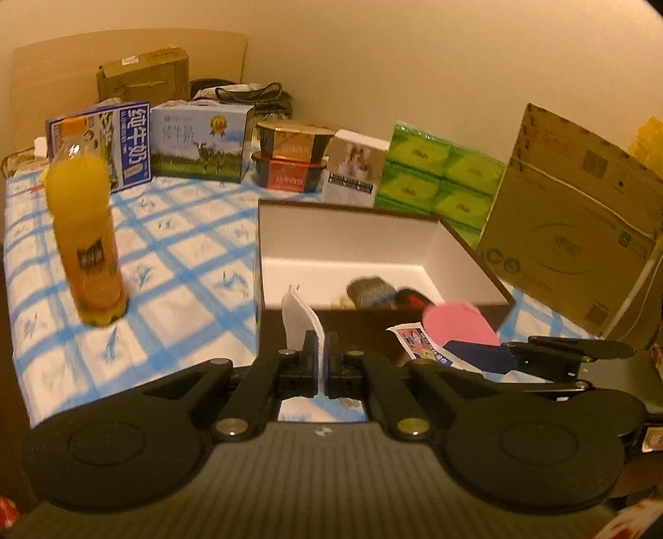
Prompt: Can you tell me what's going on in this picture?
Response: A black gripper reaches towards a table with a patterned cloth, where an open box, a bottle of drink, cartons and green packs are set out.

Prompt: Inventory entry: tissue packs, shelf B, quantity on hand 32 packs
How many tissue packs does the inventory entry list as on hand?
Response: The entry lists 32 packs on hand.

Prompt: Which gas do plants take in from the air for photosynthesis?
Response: Plants take in carbon dioxide for photosynthesis.

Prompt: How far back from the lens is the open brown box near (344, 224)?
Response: 20.5 in

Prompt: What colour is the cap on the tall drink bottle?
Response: The cap is orange.

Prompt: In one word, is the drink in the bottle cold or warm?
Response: Unknown

